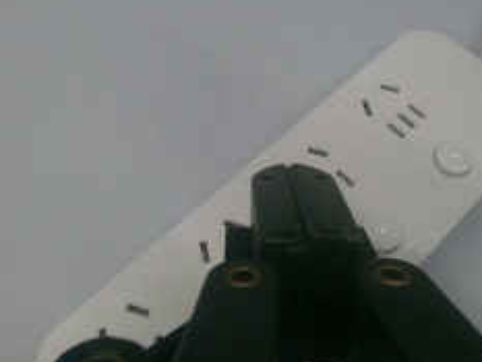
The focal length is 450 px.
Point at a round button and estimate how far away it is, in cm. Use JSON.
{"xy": [454, 158], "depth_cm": 16.4}
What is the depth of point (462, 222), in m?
0.188
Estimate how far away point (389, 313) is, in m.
0.062
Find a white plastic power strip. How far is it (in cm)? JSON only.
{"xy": [425, 127], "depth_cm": 17.1}
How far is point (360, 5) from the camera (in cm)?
23.7
